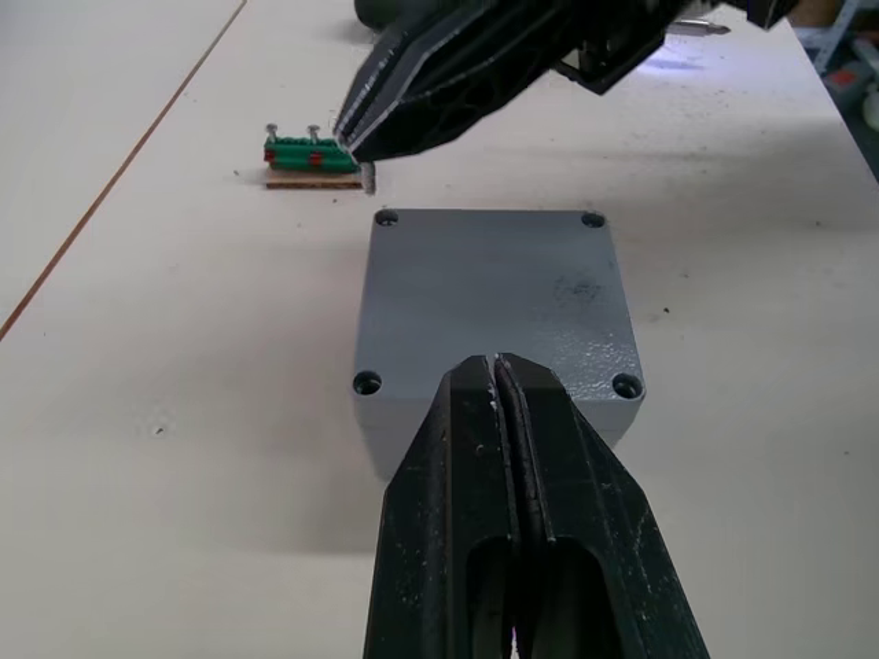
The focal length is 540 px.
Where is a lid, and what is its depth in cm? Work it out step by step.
Location: (492, 294)
Edge pixels: (361, 304), (626, 307)
Size in the image = √((626 − 361)² + (307 − 304)²) = 265 px
Physical size ≈ 7.4 cm
Depth = focal length × physical size ÷ size in the image = 540 × 7.4 ÷ 265 = 15.1 cm
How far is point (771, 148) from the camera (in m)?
0.288
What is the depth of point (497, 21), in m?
0.116
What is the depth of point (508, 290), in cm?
15.2
